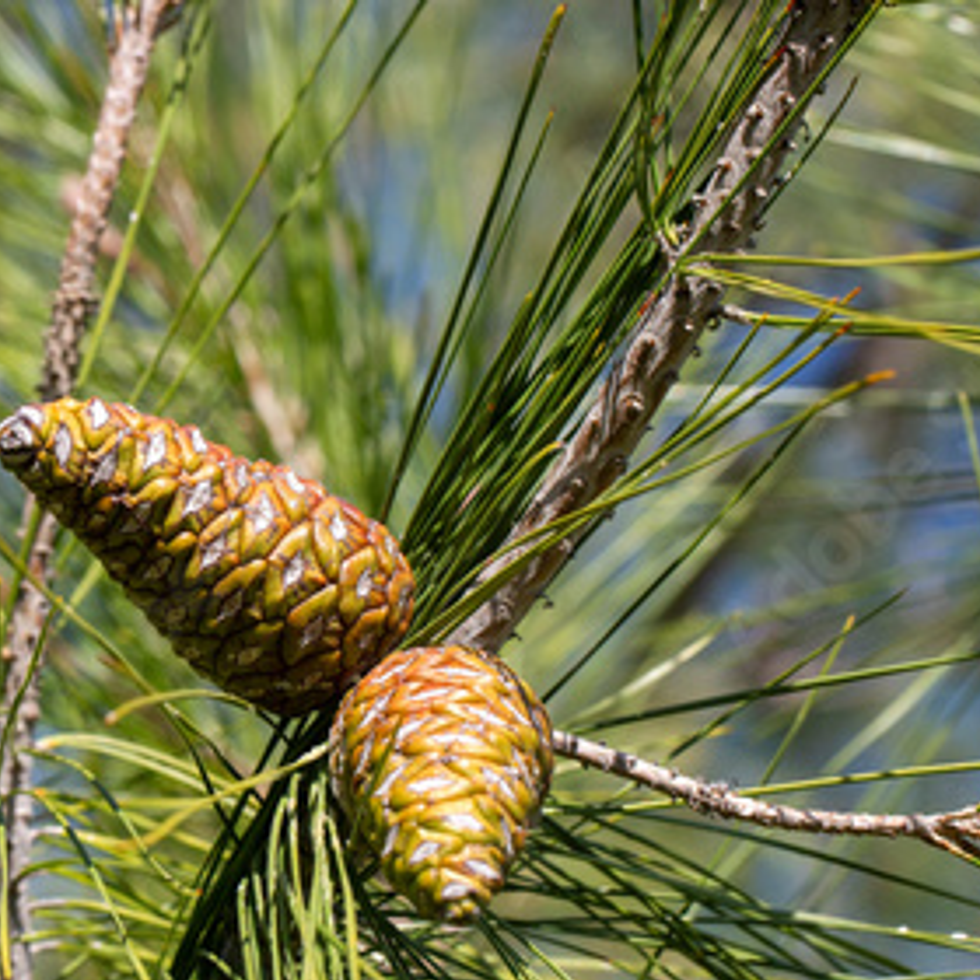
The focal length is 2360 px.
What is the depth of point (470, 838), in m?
0.407
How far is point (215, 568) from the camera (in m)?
0.441
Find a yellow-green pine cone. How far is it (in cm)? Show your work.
Location: (218, 547)
Opposite edges: (12, 414), (383, 656)
Apparent span = sqrt((383 - 12)**2 + (656 - 414)**2) = 443 px
Actual span ~ 8.3 cm
Depth = focal length * actual span / apparent span = 2360 * 8.3 / 443 = 44.2 cm
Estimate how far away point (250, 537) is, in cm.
44.2
